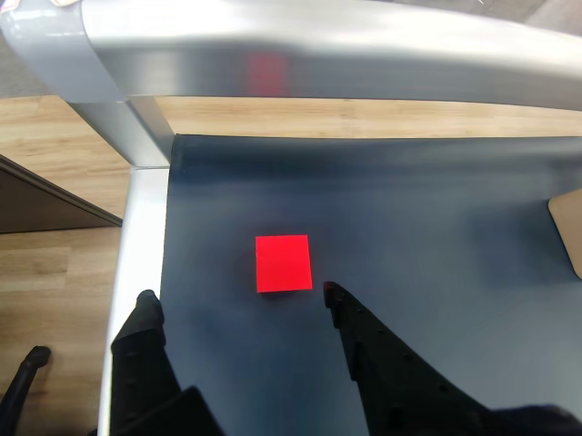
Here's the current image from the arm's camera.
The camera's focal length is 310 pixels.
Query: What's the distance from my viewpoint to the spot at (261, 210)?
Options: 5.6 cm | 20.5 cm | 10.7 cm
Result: 20.5 cm
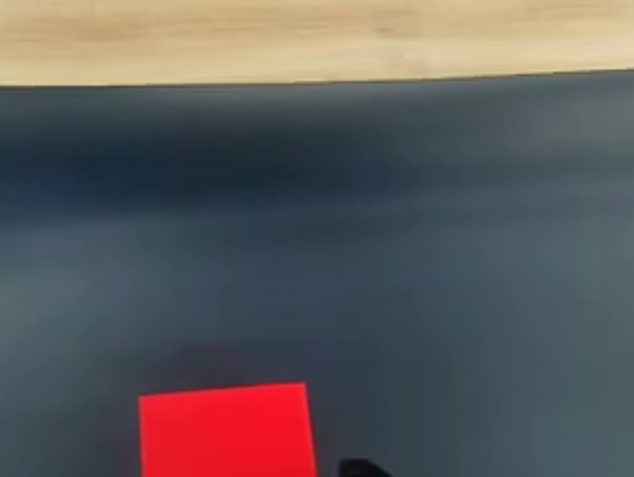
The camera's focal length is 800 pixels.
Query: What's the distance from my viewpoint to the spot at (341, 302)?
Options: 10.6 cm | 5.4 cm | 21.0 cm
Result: 21.0 cm
